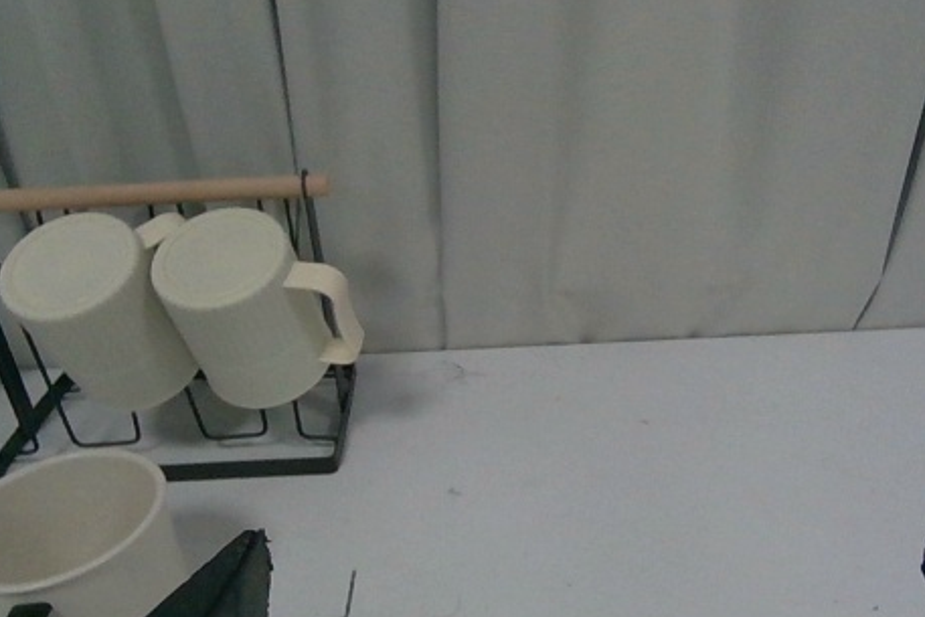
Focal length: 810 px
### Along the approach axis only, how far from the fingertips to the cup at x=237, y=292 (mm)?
303

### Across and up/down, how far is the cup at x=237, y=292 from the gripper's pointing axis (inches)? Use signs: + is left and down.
+6, +4

